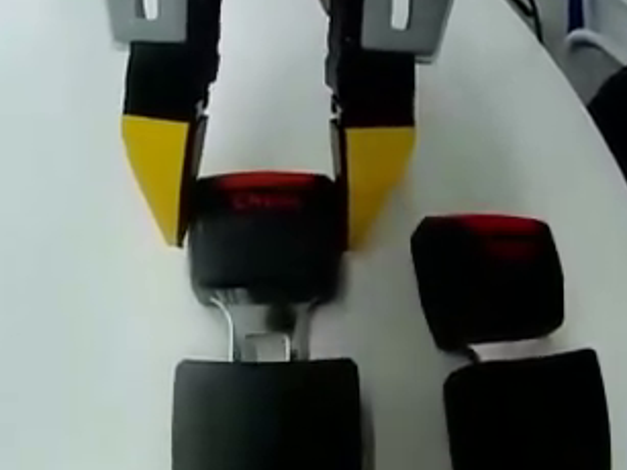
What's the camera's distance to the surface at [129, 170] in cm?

17.9 centimeters.

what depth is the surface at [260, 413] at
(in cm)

9.7 centimeters.

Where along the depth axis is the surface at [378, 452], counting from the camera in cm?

12.5 centimeters.

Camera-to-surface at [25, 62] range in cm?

23.1 centimeters.

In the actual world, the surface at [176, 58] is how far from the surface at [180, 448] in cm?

10.8 centimeters.

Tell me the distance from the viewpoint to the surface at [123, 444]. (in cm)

11.7 centimeters.

